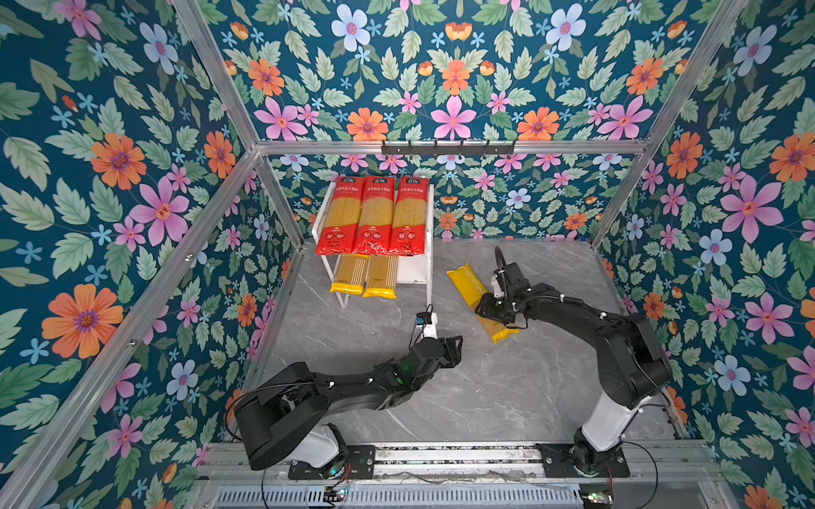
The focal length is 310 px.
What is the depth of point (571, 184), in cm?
107.3
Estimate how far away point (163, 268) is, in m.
0.644
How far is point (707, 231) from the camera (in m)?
0.766
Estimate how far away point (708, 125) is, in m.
0.759
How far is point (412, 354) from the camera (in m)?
0.646
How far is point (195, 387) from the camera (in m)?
0.756
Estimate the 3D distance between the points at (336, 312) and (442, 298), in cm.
35.7
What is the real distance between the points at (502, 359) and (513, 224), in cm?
53.5
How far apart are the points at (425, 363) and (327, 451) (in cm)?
25.6
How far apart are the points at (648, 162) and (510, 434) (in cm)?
90.7
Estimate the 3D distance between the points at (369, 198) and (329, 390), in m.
0.517
